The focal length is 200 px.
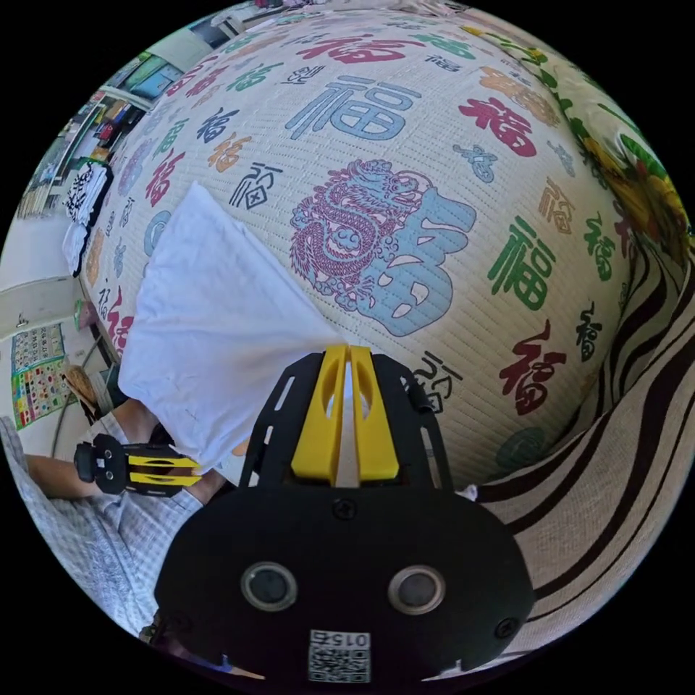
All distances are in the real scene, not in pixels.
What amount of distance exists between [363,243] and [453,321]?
0.125 m

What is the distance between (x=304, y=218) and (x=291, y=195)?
3.6 cm

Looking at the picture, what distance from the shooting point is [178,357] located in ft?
0.811

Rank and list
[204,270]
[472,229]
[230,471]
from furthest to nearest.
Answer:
[230,471]
[204,270]
[472,229]

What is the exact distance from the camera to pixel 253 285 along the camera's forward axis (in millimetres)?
212

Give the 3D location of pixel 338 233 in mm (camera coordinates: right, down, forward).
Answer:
(-11, -123, 189)

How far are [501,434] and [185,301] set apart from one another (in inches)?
19.18

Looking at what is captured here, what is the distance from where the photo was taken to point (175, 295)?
0.225m

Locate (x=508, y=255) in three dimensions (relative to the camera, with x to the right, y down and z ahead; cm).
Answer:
(18.3, -11.3, 17.5)

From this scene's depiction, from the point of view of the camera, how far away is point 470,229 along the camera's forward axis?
0.567ft

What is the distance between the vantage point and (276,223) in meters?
0.192

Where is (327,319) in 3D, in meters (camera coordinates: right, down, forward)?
(-0.023, -0.036, 0.213)

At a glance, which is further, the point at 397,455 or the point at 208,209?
the point at 208,209

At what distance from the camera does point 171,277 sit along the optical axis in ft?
0.729

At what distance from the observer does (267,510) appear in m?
0.043

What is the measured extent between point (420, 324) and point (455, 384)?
0.278 feet

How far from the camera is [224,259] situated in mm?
208

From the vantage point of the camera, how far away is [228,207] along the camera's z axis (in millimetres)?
191

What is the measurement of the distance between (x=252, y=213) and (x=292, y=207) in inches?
2.08

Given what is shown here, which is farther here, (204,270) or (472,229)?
(204,270)

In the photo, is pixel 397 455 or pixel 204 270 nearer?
pixel 397 455

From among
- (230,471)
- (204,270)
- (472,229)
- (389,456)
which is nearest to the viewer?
(389,456)

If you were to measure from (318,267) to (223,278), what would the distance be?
4.86 inches
